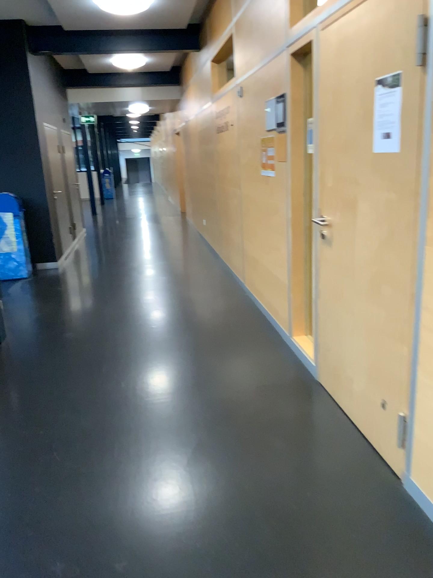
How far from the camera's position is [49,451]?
246 cm

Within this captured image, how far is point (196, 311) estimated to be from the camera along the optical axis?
447 cm

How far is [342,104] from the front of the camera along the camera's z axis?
2.31m

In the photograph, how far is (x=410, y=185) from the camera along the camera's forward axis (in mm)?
1803

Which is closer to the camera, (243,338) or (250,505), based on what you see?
(250,505)

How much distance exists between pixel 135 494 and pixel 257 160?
112 inches

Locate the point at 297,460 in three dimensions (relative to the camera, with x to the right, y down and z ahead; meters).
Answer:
(0.39, 0.85, 2.28)

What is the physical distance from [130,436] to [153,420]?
0.59 feet

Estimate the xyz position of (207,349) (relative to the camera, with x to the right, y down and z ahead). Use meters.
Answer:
(-0.06, 0.51, 3.61)

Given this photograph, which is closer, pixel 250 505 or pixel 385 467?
pixel 250 505

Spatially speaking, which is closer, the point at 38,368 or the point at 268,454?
the point at 268,454

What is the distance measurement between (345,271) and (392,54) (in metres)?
1.04

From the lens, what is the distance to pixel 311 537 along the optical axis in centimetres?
182

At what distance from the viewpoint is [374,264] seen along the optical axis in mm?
2148

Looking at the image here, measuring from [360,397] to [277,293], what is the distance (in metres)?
1.47

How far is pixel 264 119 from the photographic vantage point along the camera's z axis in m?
3.70

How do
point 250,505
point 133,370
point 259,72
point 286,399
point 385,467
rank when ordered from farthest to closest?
1. point 259,72
2. point 133,370
3. point 286,399
4. point 385,467
5. point 250,505

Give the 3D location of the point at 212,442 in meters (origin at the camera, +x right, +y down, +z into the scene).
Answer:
(-0.02, 0.82, 2.46)

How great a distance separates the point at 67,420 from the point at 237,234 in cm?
280

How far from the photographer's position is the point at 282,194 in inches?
137

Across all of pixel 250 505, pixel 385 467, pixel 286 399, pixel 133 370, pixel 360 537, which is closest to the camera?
pixel 360 537

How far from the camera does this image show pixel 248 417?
2.68 metres

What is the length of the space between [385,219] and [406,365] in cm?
61
